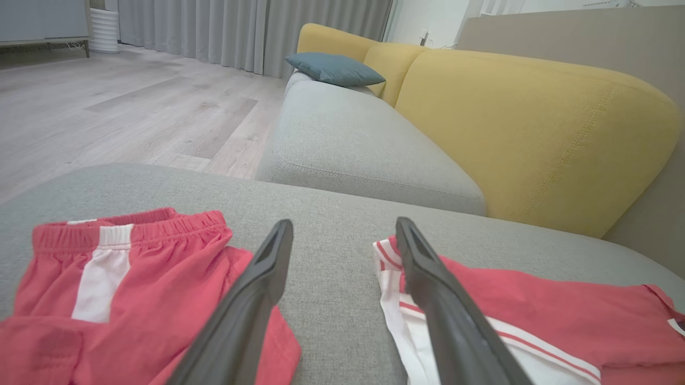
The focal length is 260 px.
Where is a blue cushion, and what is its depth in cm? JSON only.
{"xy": [335, 69], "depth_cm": 147.9}
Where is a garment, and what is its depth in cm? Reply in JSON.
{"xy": [561, 321], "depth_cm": 20.8}
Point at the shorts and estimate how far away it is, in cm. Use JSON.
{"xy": [134, 277], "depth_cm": 15.8}
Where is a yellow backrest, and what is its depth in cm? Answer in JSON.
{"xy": [535, 123], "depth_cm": 59.4}
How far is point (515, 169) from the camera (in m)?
0.625
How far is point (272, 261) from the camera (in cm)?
8.0
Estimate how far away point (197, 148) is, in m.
1.184
